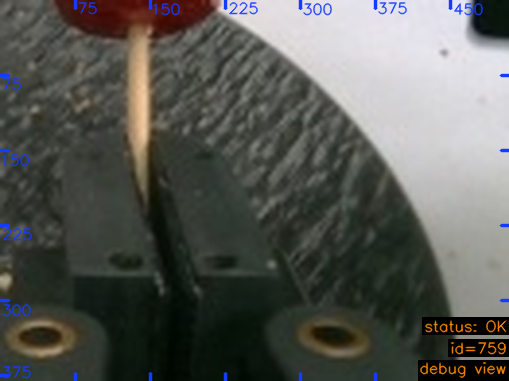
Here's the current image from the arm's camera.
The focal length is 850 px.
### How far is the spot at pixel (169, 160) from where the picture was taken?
About 98 millimeters.

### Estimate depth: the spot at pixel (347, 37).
Roughly 332 millimeters.

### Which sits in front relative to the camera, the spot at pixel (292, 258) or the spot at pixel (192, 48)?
The spot at pixel (292, 258) is closer.

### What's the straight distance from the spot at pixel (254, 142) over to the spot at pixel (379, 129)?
Straight line: 67 millimeters.

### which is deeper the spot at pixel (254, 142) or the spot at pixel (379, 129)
Looks like the spot at pixel (379, 129).

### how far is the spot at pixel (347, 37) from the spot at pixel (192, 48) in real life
Around 92 millimeters, point to point.

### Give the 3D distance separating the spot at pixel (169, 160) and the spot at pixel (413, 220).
Approximately 145 millimeters.

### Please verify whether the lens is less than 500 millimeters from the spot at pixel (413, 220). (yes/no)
yes

